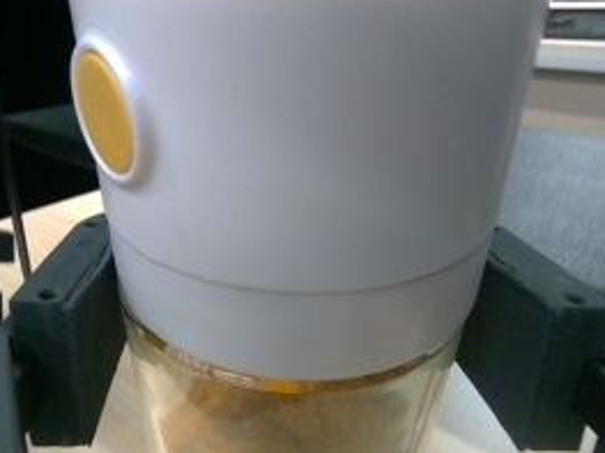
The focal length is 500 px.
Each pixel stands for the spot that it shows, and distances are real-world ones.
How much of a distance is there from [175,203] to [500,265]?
0.054m

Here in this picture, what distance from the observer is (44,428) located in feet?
0.234

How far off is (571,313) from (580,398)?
13 mm

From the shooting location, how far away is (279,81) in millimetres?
50

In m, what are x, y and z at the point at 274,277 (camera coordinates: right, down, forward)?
(-0.004, 0.006, 0.061)

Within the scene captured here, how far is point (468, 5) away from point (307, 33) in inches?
0.65

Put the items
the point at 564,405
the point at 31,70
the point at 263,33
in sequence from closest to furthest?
1. the point at 263,33
2. the point at 564,405
3. the point at 31,70

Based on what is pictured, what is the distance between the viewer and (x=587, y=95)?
125.7 centimetres

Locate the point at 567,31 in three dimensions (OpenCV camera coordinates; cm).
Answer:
(69.3, -52.0, 140.3)

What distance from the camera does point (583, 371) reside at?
77mm

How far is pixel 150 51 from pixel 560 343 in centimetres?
6.7

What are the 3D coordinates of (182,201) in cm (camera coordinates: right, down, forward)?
(-1.4, -0.3, 5.9)

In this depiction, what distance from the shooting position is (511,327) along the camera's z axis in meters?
0.082

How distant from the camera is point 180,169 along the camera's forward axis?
0.186 ft

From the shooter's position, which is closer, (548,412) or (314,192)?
(314,192)

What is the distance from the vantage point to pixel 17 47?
42.60 inches

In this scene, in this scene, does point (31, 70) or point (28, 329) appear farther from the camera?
point (31, 70)

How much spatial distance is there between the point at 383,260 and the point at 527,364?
0.033 m

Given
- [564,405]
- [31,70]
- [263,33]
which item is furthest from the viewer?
[31,70]

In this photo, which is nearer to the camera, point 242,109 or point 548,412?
point 242,109

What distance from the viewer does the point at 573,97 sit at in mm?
1275

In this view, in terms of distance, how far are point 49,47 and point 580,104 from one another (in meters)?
1.294

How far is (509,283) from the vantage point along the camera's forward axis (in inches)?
3.26
